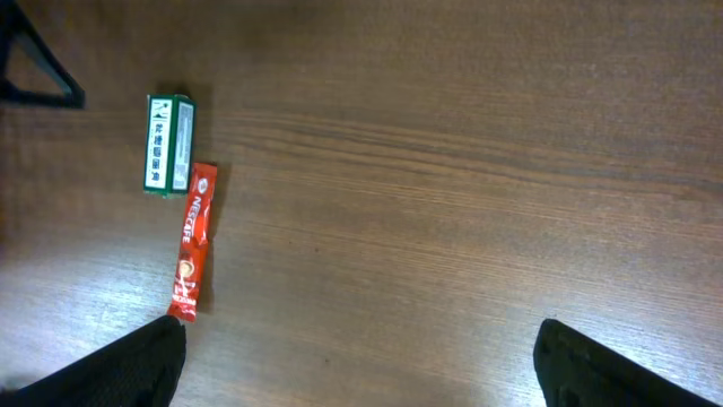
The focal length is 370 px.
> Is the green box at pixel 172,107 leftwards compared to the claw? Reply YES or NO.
YES
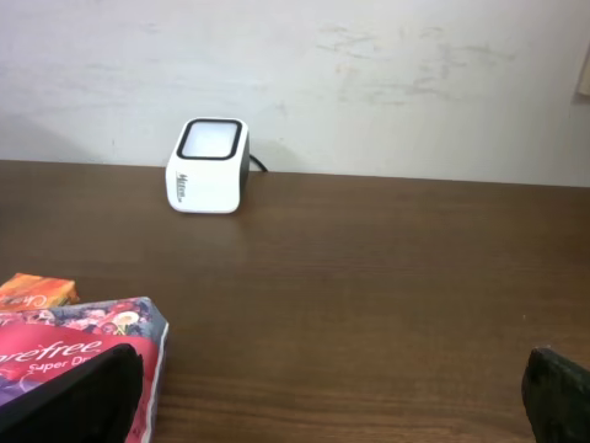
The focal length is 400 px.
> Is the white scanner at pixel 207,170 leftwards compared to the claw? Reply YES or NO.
YES
